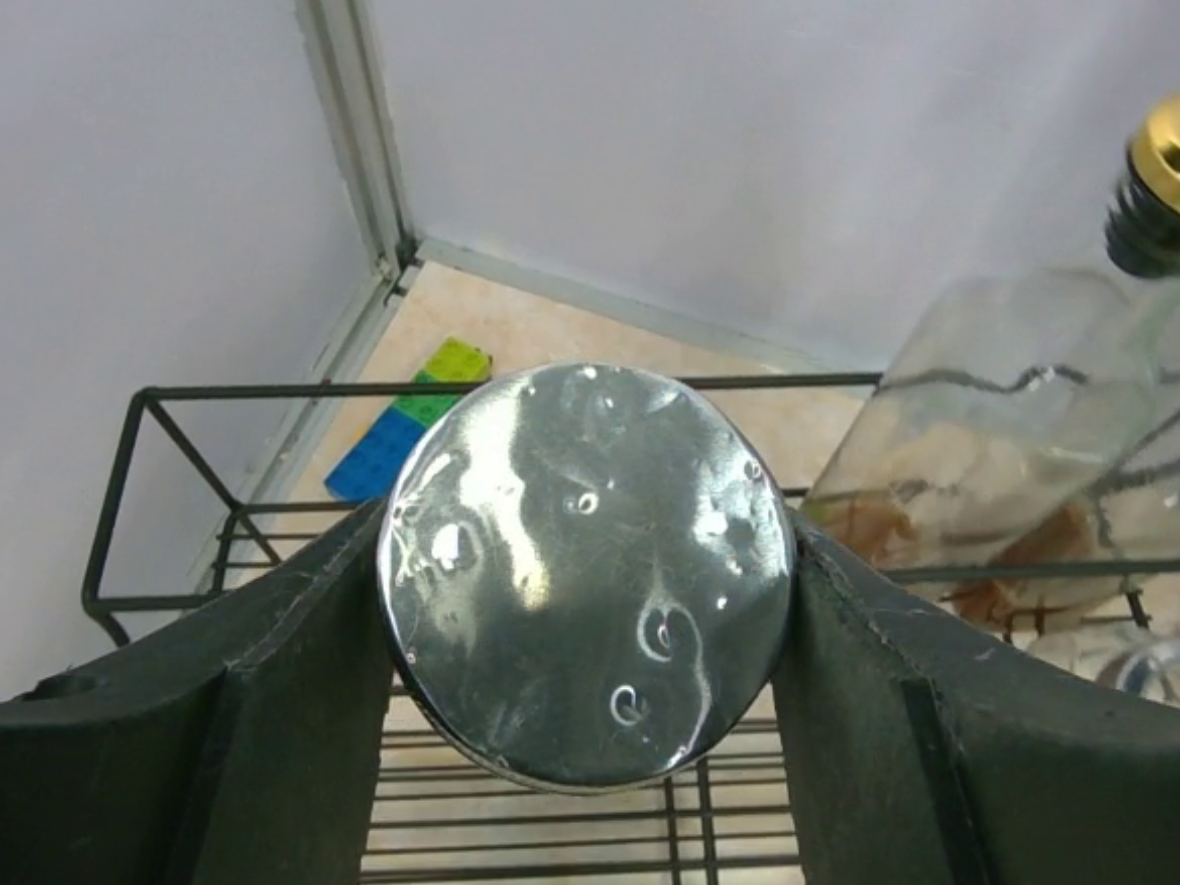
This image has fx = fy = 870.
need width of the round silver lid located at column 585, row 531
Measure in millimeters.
The round silver lid located at column 585, row 531 has a width of 54 millimetres.
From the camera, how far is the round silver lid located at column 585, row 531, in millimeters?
The camera sees the round silver lid located at column 585, row 531 at a depth of 116 millimetres.
